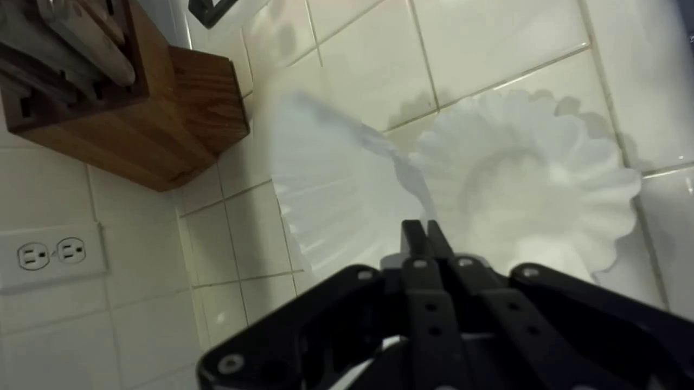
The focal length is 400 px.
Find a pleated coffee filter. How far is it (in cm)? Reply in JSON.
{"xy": [341, 201], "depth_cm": 22.0}
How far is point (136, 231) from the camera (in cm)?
60.8
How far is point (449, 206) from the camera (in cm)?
31.7
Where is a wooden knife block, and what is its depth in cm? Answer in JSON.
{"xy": [195, 118], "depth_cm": 45.1}
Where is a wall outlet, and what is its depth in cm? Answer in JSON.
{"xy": [59, 255], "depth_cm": 52.6}
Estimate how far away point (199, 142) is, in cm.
48.6
